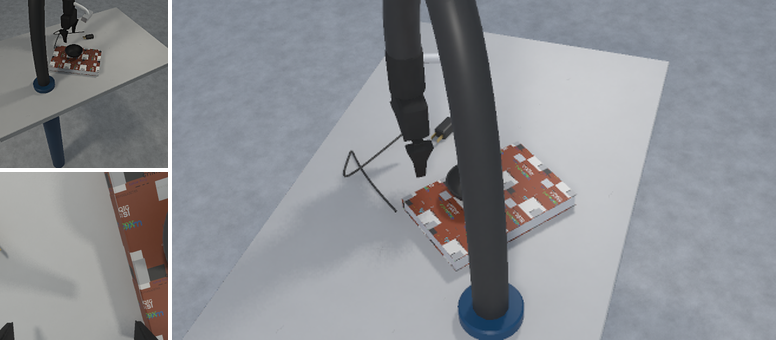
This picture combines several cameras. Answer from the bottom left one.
1. Estimate how far from the lens the book at pixel (149,263) is. No need to be exact.
153 mm.
2. How far is point (83,318) from where the picture was taken? No need to be exact.
190 mm.
3. 210 mm — is point (39,200) closer than that to the camera?
Yes.
